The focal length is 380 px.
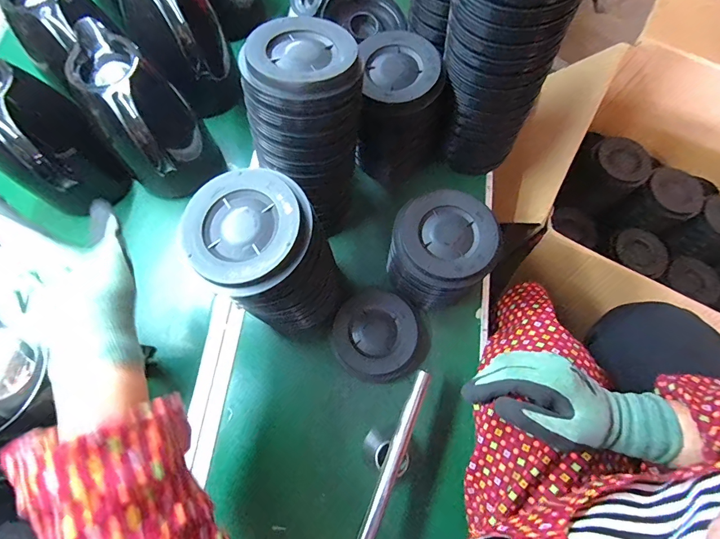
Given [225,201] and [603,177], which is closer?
[225,201]

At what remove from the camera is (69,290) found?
10.80 inches

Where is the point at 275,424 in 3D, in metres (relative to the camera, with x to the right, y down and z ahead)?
(-0.111, 0.201, 0.498)

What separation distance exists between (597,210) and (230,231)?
2.802 ft

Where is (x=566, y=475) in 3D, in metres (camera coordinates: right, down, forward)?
(0.205, 0.206, 0.389)

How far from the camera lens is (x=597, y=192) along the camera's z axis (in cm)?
84.6

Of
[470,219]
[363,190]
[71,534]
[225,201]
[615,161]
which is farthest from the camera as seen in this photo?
[615,161]

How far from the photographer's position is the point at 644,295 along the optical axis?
0.585m

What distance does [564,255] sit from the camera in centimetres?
61.2

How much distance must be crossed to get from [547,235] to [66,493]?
634mm

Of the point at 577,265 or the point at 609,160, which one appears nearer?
the point at 577,265

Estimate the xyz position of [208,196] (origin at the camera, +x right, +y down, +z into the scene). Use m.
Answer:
(-0.140, -0.067, 0.349)

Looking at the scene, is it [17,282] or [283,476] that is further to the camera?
[283,476]

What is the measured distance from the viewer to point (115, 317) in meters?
0.284

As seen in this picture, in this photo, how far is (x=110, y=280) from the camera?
291 mm

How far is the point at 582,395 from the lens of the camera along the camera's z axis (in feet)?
1.151

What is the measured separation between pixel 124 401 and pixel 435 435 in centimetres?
37.3

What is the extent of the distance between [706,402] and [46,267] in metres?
0.554

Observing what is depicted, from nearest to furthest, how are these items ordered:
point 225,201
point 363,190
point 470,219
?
point 225,201
point 470,219
point 363,190

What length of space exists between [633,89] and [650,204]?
0.242 meters

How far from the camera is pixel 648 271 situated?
0.862 meters

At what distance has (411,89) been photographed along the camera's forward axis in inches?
17.72

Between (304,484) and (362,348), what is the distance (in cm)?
18.1
